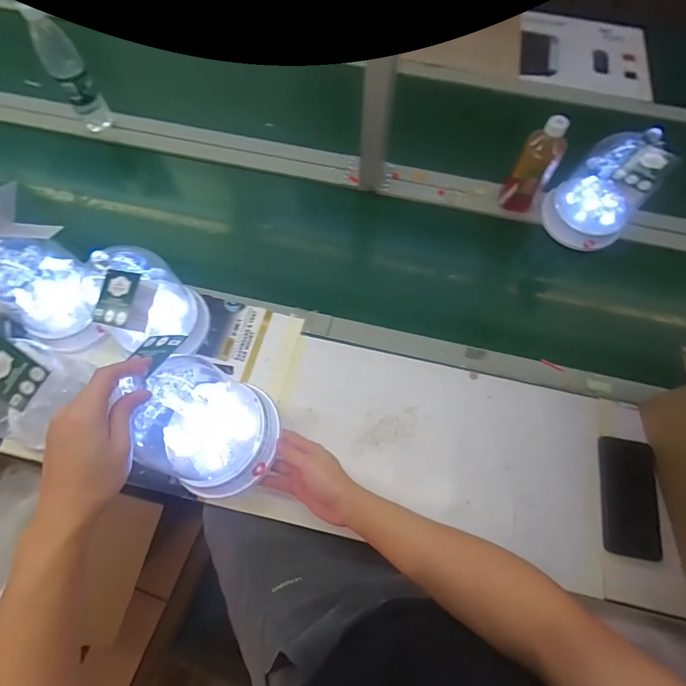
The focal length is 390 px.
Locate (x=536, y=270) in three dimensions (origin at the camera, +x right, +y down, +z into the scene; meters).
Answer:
(0.427, -0.160, 0.865)

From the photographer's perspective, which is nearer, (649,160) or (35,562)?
(35,562)

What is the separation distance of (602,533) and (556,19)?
1.26 meters

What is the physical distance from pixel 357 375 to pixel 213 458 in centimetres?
25.6

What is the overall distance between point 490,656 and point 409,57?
1277 mm

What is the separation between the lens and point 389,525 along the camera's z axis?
1.399ft

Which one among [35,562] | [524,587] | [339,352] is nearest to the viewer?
[35,562]

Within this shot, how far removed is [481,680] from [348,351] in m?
0.44

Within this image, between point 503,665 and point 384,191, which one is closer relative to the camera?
point 503,665

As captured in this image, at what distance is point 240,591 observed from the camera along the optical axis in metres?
0.54

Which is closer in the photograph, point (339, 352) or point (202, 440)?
point (202, 440)

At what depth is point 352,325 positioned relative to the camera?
27.67 inches

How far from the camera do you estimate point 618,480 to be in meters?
0.60

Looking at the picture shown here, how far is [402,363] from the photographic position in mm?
656

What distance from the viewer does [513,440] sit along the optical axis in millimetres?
631

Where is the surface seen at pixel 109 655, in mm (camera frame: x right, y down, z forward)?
(-527, 706, 884)

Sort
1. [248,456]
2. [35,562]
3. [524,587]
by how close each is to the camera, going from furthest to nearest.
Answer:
[248,456] → [524,587] → [35,562]

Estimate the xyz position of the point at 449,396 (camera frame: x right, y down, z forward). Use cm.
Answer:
(17.5, 8.7, 64.4)

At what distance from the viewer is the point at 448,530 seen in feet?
1.32

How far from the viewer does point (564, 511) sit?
1.957ft

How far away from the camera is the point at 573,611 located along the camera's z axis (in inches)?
12.90

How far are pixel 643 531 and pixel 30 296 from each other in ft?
3.31

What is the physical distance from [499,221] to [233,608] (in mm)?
838
